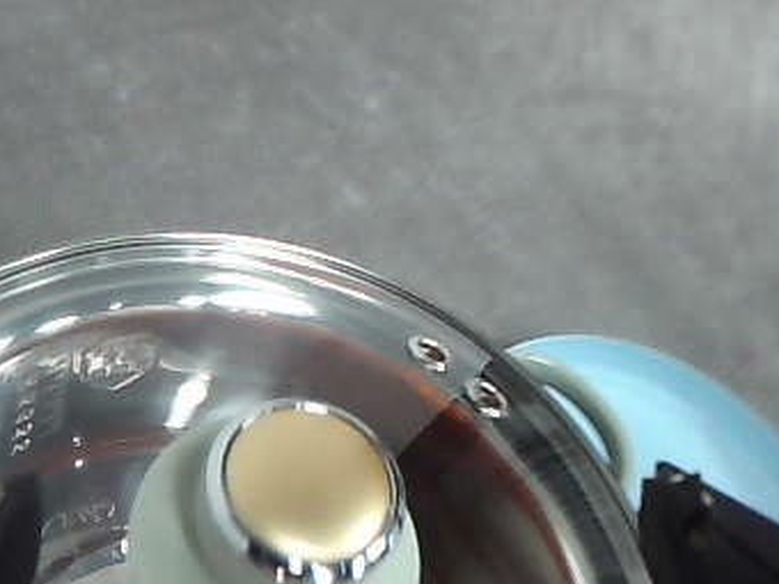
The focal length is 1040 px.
is the lid knob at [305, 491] over 2.9 centimeters off the gripper axis?
[A] No [B] Yes
B
If the gripper moves 18 centimeters forward, will its fingertips undershoot the lid knob?
[A] No [B] Yes
A
